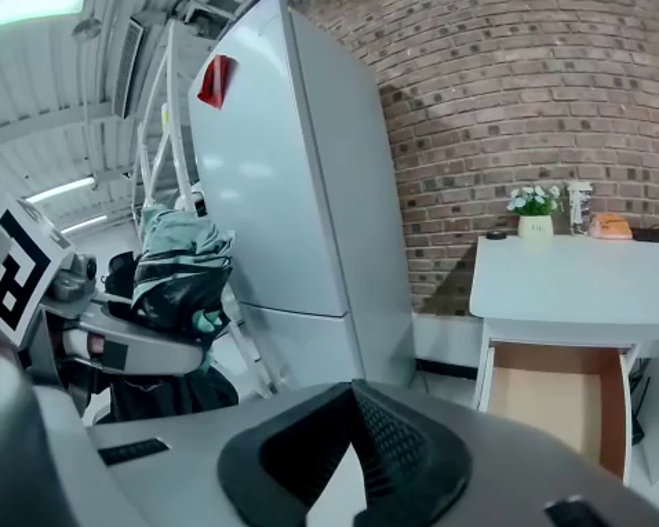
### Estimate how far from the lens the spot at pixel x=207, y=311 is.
about 16.2 cm

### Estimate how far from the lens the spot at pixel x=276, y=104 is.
about 37.5 cm

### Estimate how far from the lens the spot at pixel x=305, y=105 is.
about 37.2 cm

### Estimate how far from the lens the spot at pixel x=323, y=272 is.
about 44.4 cm

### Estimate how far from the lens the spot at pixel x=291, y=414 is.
about 6.8 cm

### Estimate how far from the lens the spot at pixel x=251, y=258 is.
about 58.9 cm

